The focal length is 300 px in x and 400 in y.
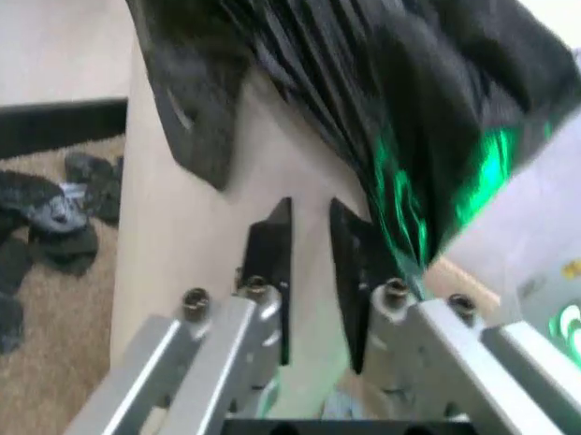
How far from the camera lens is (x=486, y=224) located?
712 mm

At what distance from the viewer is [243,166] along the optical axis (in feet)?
0.44

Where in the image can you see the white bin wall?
(197, 237)

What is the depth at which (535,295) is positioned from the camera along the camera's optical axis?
31.9 centimetres

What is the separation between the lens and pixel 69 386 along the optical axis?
252mm

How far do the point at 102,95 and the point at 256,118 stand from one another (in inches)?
18.25

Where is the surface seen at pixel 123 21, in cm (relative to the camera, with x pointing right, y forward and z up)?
(-23.9, 43.4, 21.1)

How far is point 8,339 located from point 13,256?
82 millimetres

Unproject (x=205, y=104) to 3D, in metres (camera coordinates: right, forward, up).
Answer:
(-0.035, 0.126, 0.035)

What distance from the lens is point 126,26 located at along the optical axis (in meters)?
0.44

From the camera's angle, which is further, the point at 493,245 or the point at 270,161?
the point at 493,245

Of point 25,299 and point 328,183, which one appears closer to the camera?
point 328,183

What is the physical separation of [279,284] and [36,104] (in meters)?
0.46

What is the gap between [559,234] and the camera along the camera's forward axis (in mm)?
673

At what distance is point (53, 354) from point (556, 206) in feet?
2.88

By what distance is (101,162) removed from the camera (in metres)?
0.46

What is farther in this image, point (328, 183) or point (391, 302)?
point (328, 183)

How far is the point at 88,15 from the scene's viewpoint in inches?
15.43
